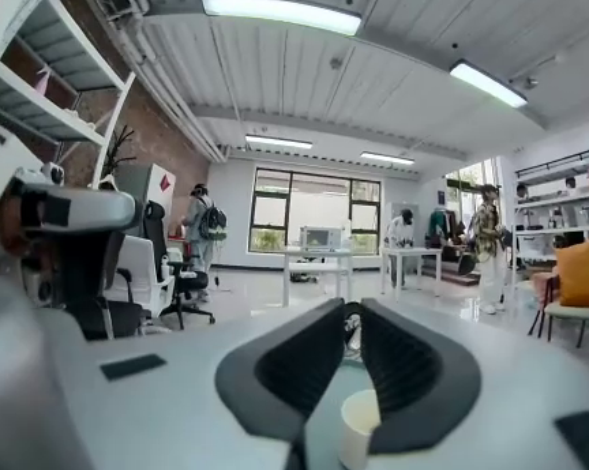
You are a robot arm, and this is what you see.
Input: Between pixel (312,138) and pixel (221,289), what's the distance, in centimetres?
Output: Roughly 328 cm in a straight line.
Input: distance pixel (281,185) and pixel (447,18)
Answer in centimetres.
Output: It's about 465 cm.
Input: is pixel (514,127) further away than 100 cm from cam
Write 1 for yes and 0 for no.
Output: 1
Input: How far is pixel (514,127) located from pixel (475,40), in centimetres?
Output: Around 227 cm, point to point.
